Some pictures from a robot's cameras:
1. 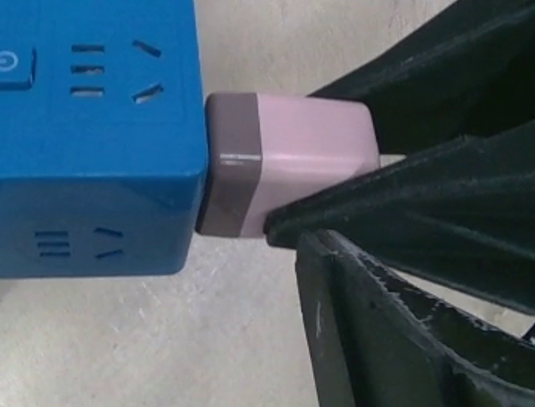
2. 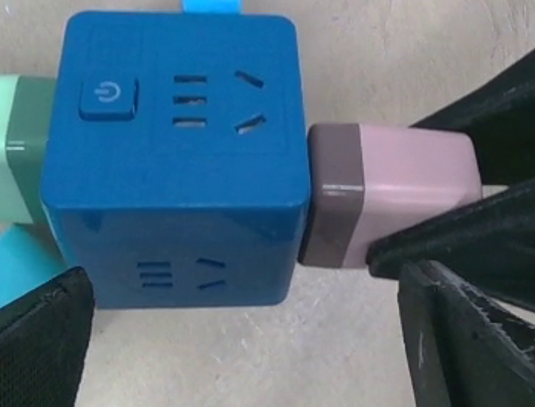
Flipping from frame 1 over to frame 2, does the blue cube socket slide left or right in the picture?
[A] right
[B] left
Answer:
A
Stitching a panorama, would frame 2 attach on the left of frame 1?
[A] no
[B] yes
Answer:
B
